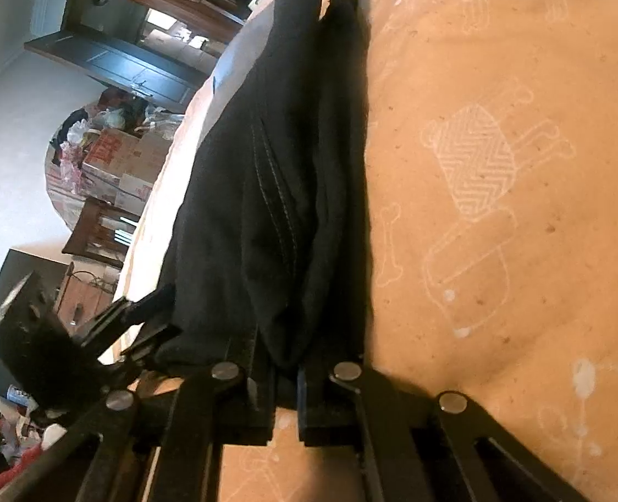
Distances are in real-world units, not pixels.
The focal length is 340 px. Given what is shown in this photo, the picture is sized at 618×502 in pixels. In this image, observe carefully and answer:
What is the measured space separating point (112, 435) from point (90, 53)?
3.141 metres

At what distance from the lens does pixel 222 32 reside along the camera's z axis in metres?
1.814

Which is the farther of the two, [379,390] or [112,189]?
[112,189]

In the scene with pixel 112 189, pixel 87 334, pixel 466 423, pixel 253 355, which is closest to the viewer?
pixel 466 423

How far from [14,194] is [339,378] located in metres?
2.447

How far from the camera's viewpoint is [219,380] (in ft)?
0.270

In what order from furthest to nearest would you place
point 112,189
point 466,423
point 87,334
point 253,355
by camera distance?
1. point 112,189
2. point 87,334
3. point 253,355
4. point 466,423

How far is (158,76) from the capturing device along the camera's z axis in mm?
2334

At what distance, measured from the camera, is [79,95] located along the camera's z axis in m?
2.071

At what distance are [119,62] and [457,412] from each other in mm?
3098

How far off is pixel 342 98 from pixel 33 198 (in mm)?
2349

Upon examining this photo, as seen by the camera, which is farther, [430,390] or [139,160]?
[139,160]

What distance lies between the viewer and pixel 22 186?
1.609 metres

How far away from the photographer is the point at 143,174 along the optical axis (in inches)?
70.52

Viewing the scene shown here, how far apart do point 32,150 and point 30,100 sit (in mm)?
524

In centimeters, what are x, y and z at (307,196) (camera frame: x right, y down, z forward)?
(-0.1, -2.1, 12.8)

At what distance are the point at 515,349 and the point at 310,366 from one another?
0.058 meters

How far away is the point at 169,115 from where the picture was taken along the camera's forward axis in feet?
7.187

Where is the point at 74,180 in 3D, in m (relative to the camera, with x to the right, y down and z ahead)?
(-1.442, -0.417, 1.691)

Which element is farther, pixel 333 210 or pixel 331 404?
pixel 333 210

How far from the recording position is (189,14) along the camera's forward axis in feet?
5.534

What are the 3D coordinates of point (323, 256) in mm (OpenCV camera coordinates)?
(5, 2, 117)

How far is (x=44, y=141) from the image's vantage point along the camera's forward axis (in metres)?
1.789
